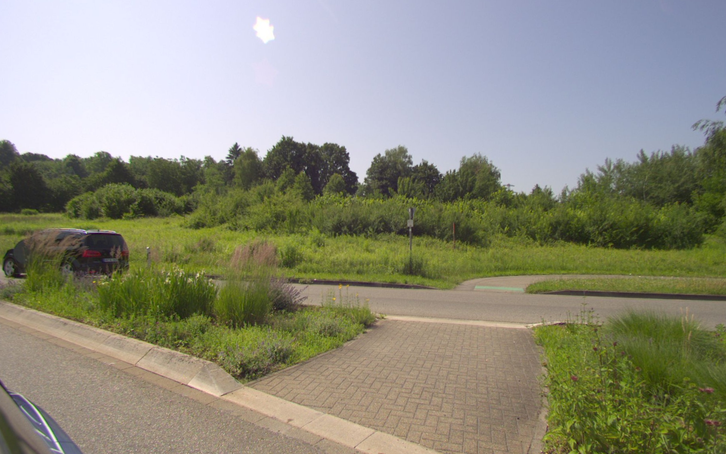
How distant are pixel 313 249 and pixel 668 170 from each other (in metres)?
62.2

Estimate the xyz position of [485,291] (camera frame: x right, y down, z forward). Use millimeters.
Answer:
(3678, 1897, 11938)

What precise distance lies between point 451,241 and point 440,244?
1.48 m

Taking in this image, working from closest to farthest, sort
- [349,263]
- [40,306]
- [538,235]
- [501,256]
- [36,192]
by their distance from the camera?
[40,306] < [349,263] < [501,256] < [538,235] < [36,192]

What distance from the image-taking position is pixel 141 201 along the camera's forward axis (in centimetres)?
4653

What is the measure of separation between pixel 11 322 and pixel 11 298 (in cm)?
185

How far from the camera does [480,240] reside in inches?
1028

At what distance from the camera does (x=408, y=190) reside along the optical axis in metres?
40.5

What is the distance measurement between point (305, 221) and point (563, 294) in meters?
19.4

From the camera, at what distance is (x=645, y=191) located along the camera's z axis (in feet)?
206

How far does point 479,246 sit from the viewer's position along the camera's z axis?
24.0 metres

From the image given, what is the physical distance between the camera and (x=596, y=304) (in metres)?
9.36

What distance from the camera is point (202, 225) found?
33776 millimetres

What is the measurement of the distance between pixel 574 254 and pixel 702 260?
569 cm

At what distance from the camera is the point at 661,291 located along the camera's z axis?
35.4 ft

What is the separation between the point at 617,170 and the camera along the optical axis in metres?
64.4

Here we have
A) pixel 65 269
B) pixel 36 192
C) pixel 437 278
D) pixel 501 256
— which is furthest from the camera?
pixel 36 192

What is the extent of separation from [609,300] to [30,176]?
98200mm

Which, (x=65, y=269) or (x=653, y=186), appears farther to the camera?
(x=653, y=186)

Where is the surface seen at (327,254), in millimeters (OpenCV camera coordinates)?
(-1657, 1240, 18750)

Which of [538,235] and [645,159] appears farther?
[645,159]

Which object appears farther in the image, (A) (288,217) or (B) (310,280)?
(A) (288,217)

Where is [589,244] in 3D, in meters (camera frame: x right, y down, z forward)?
(14.62, 1.13, 25.72)
